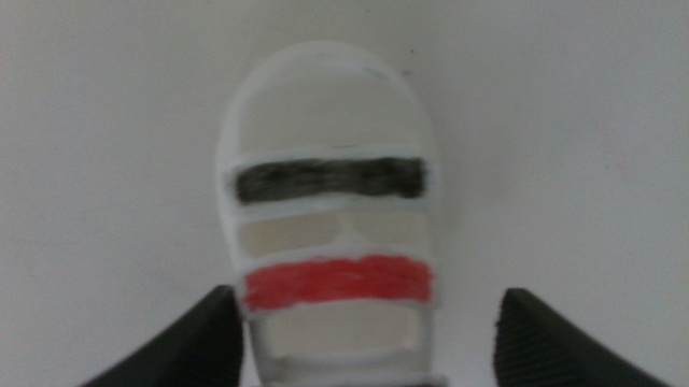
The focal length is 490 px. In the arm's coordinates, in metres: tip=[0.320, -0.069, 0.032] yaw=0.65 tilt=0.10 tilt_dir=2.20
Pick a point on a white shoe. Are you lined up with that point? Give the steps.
White shoe: at (331, 232)
Spot straight below the gripper: (371, 322)
Error right in the image ≈ -0.009 m
Error up in the image ≈ 0.026 m
Image right, in the arm's axes = (cos(yaw), sin(yaw)) = (cos(0.65), sin(0.65)) = (0.796, 0.605)
Image up, in the arm's axes = (-sin(yaw), cos(yaw)) = (-0.605, 0.796)
Move = error right × image right + error up × image up = -0.009 × (0.796, 0.605) + 0.026 × (-0.605, 0.796) = (-0.023, 0.015) m
Goal = tip + move = (0.320, -0.069) + (-0.023, 0.015) = (0.297, -0.054) m
Length of the move = √((-0.023)² + 0.015²) = 0.027 m
Lined up (within 0.02 m)? 0.027 ≥ 0.02, so no
